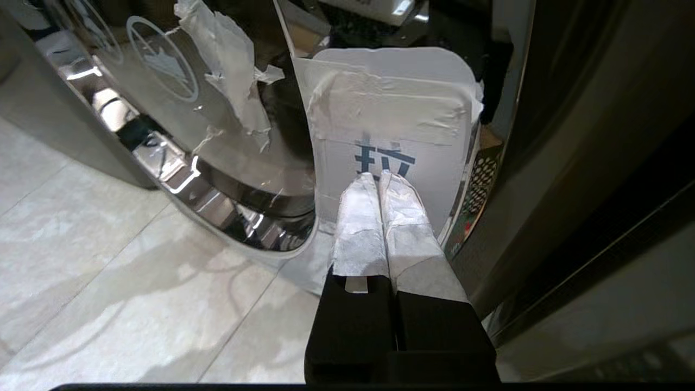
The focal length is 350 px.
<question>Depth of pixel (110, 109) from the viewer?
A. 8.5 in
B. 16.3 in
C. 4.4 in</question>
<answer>B. 16.3 in</answer>
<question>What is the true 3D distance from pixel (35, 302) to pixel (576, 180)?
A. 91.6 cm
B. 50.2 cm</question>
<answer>A. 91.6 cm</answer>
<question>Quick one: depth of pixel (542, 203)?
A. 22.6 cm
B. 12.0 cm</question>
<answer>A. 22.6 cm</answer>
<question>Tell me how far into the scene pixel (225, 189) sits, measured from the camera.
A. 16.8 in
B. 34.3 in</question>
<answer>A. 16.8 in</answer>
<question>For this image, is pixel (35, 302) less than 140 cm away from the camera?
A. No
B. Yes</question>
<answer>B. Yes</answer>
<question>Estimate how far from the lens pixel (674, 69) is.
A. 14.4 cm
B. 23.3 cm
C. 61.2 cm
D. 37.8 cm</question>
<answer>A. 14.4 cm</answer>
